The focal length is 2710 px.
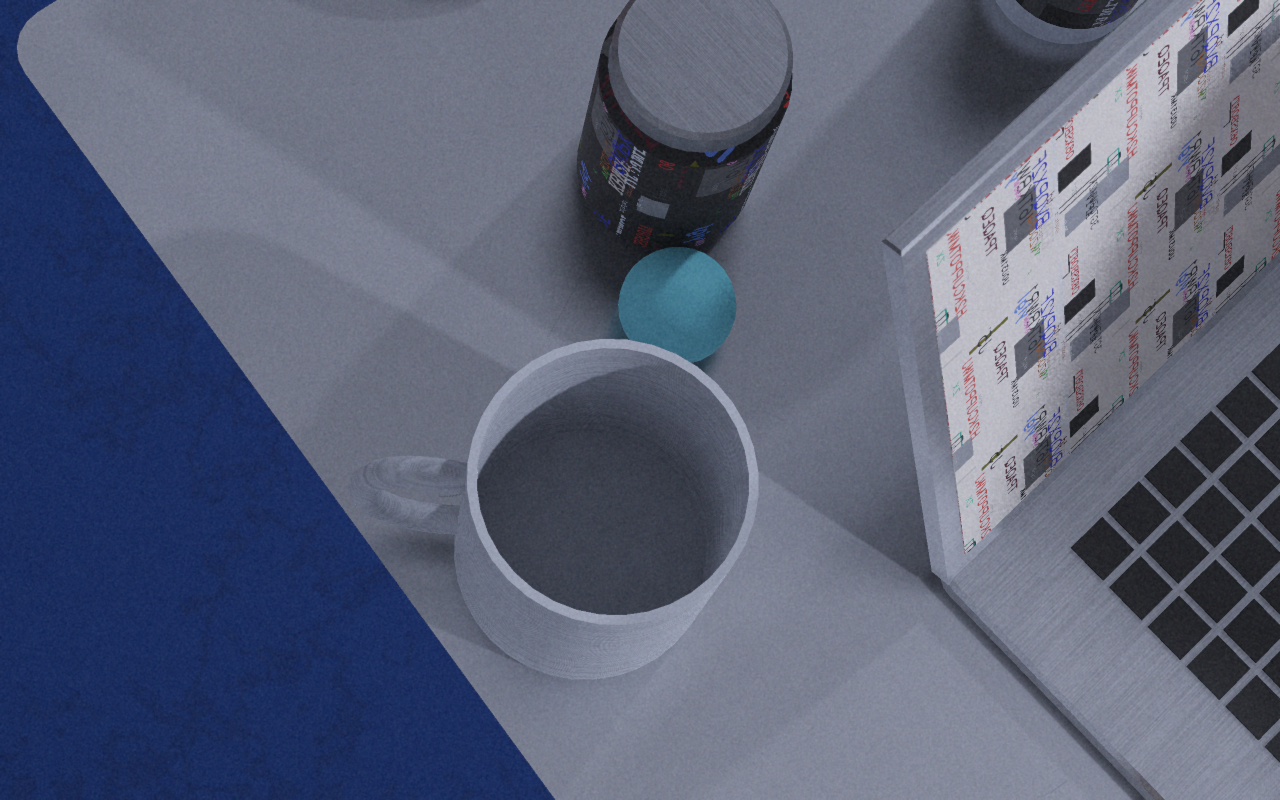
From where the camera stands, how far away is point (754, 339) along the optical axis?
967mm

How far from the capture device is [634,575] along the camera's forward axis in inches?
36.90

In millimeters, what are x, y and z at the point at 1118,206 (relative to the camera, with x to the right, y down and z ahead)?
(149, -60, 845)

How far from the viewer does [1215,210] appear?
2.969ft

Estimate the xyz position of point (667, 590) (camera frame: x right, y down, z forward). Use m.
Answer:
(0.010, 0.066, 0.937)

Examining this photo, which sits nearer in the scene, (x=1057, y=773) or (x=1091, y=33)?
(x=1057, y=773)

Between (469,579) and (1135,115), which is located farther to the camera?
(469,579)

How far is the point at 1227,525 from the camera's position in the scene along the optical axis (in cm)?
95.4

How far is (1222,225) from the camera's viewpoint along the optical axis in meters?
0.918

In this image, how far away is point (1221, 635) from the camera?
3.100 feet

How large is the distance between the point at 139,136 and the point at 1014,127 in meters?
0.342

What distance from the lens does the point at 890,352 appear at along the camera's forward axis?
97.1 centimetres

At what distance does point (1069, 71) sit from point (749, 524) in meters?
0.169

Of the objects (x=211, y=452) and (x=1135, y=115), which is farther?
(x=211, y=452)

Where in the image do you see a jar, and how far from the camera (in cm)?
[683, 116], 86.1 cm

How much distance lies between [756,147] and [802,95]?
4.55 inches

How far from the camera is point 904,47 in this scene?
100.1 cm

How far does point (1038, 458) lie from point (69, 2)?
1.248 ft
